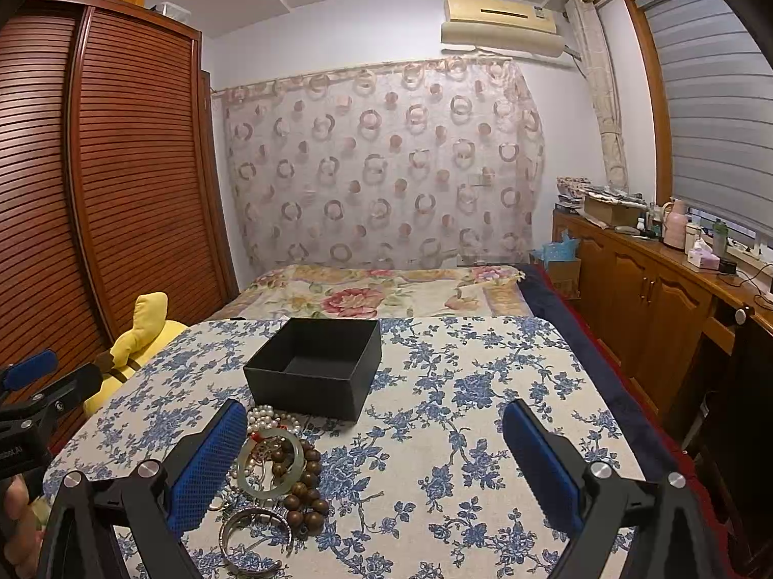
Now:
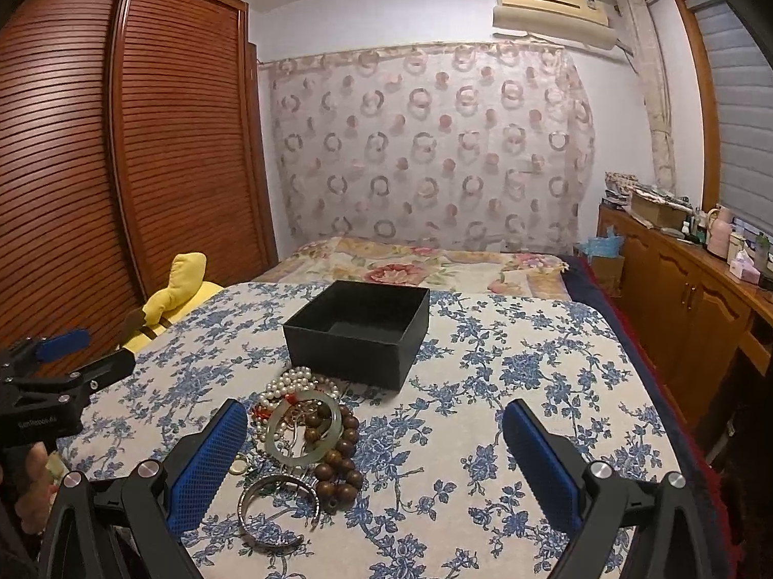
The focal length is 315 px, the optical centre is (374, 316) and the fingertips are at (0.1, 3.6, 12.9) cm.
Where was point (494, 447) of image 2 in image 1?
[449, 467]
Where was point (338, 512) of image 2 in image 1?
[309, 538]
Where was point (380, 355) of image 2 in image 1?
[334, 390]
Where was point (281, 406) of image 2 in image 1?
[248, 444]
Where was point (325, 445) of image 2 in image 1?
[291, 478]
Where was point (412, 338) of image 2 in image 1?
[364, 370]
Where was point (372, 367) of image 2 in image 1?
[328, 402]
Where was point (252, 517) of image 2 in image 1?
[233, 548]
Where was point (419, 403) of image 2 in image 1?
[376, 431]
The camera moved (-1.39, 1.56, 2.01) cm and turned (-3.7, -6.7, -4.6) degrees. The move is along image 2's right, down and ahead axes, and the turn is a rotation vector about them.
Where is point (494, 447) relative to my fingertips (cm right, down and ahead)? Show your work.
Match in image 1: (449, 467)
Lens distortion: too large to triangulate
Depth by eye ≈ 23.2 cm
Right of the camera ≈ 9.9 cm
Down from the camera ≈ 11.0 cm
Offset = (right, down, depth) - fingertips = (9.9, 11.0, 23.2) - (0.1, 3.6, 12.9) = (9.8, 7.4, 10.3) cm
If I closed now, would that point be between the fingertips? no
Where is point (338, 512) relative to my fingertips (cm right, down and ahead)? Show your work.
Match in image 1: (309, 538)
Lens distortion: too large to triangulate
Depth by eye ≈ 19.3 cm
Right of the camera ≈ -2.6 cm
Down from the camera ≈ 14.1 cm
Offset = (right, down, depth) - fingertips = (-2.6, 14.1, 19.3) - (0.1, 3.6, 12.9) = (-2.7, 10.5, 6.4) cm
If I closed now, would that point be between the fingertips? no
